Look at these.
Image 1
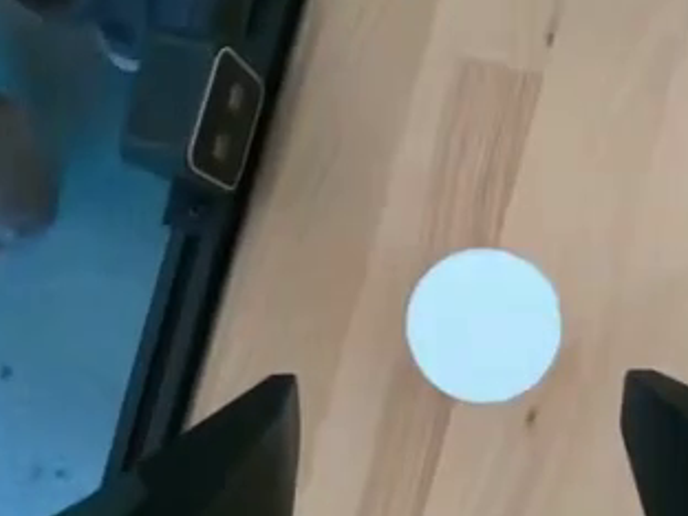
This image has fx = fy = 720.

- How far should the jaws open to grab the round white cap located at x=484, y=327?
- ~1.8 inches
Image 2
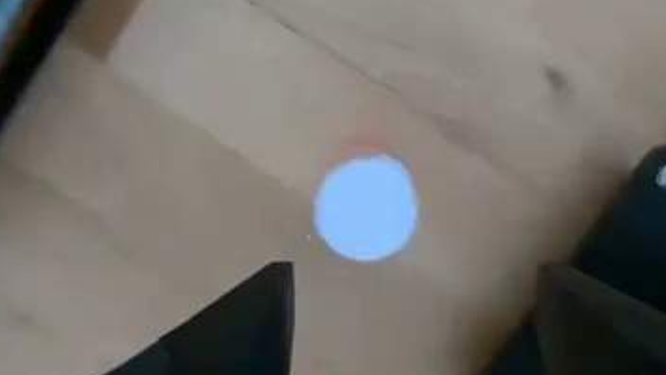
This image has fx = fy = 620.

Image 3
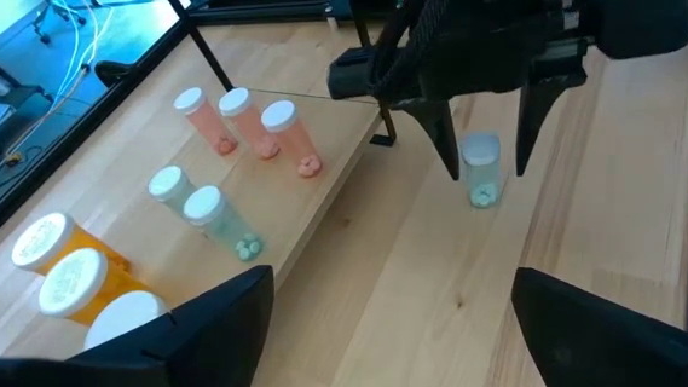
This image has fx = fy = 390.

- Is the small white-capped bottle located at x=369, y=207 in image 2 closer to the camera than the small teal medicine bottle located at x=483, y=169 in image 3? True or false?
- true
